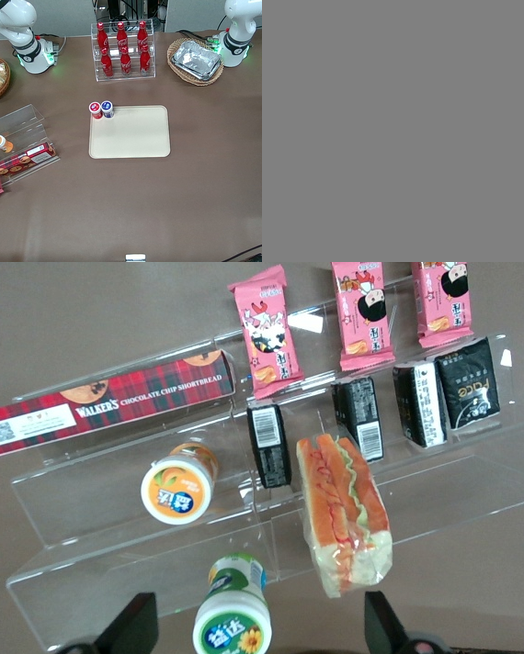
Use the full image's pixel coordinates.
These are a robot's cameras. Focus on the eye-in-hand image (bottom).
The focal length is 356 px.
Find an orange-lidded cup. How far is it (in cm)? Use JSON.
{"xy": [178, 490], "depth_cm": 28.0}
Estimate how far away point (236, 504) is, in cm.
44.6
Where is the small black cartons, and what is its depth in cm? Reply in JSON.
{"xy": [360, 417], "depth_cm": 30.6}
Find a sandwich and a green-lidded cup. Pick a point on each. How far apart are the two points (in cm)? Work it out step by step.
Sandwich: at (342, 514), depth: about 22.9 cm
Green-lidded cup: at (233, 624), depth: about 24.5 cm
Offset across the image: about 10.7 cm
Depth offset = 24.5 - 22.9 = 1.6 cm
Distance = sqrt(offset across the image^2 + depth offset^2) = sqrt(10.7^2 + 1.6^2) = 10.8 cm
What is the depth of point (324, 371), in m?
0.433
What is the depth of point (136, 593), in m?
0.344
